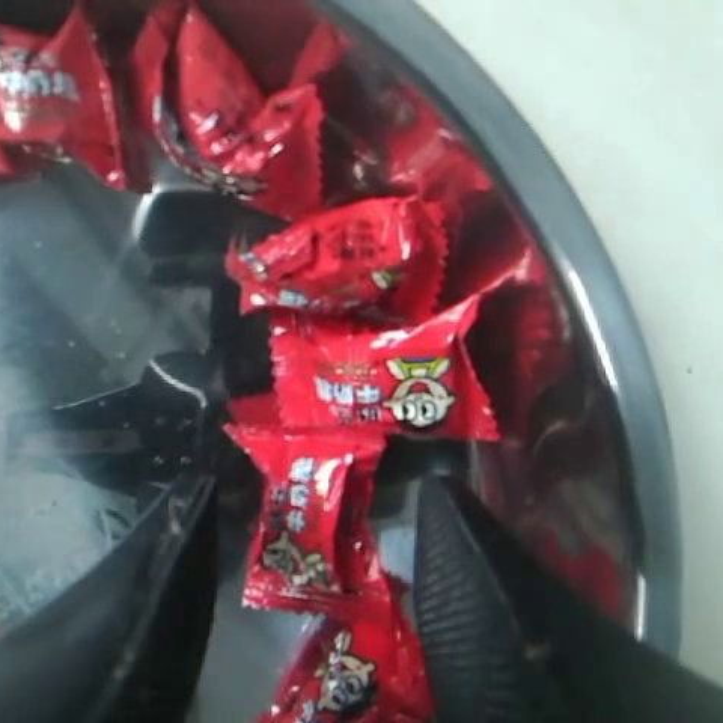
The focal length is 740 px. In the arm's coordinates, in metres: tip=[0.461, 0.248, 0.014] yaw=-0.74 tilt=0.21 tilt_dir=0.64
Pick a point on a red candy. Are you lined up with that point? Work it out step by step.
Red candy: pixel (396, 380)
Going straight down, the gripper lands at: (319, 508)
Error right in the image ≈ 0.014 m
Error up in the image ≈ 0.022 m
Image right, in the arm's axes = (cos(yaw), sin(yaw)) = (cos(-0.74), sin(-0.74)) = (0.738, -0.674)
Image up, in the arm's axes = (-sin(yaw), cos(yaw)) = (0.674, 0.738)
Move = error right · image right + error up · image up = 0.014 · (0.738, -0.674) + 0.022 · (0.674, 0.738) = (0.025, 0.007) m
New position = tip + move = (0.461, 0.248) + (0.025, 0.007) = (0.486, 0.255) m
Distance to move = √(0.025² + 0.007²) = 0.026 m
Lined up (within 0.02 m)? 0.026 ≥ 0.02, so no
